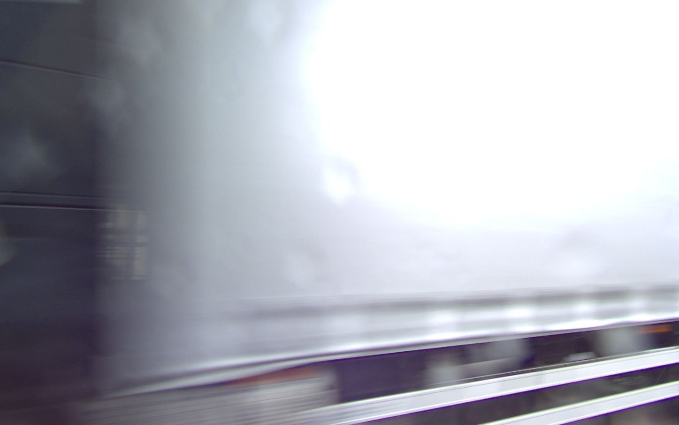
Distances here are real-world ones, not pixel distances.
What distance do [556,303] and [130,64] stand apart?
256 centimetres

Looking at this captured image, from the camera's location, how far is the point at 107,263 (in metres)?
1.74

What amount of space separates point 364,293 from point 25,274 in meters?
1.34

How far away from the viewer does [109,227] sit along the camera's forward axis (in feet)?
5.80

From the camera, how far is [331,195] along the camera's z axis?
2132 mm

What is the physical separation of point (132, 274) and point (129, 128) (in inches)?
21.1

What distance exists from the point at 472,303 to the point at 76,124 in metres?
1.97

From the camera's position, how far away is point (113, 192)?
176 cm

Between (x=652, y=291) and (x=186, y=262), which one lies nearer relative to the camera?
(x=186, y=262)

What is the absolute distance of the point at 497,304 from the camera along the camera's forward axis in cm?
257

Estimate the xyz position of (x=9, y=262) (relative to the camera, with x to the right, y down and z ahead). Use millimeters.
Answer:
(-1133, 169, 1627)

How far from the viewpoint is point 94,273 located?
1707mm

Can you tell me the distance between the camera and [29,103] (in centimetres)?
166

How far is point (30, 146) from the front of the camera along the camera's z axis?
1.63 meters

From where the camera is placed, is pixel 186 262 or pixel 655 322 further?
pixel 655 322

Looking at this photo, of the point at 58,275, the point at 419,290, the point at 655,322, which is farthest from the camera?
the point at 655,322

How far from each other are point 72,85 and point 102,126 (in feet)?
0.53

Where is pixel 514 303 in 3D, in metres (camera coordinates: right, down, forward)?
(1.02, 0.51, 2.61)

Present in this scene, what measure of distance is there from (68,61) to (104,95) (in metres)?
0.15

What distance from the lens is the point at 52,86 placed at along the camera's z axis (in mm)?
1684

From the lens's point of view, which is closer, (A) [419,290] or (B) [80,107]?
(B) [80,107]

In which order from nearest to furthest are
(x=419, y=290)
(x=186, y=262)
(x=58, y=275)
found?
(x=58, y=275), (x=186, y=262), (x=419, y=290)

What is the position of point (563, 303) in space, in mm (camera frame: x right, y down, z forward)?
(1394, 544, 2789)
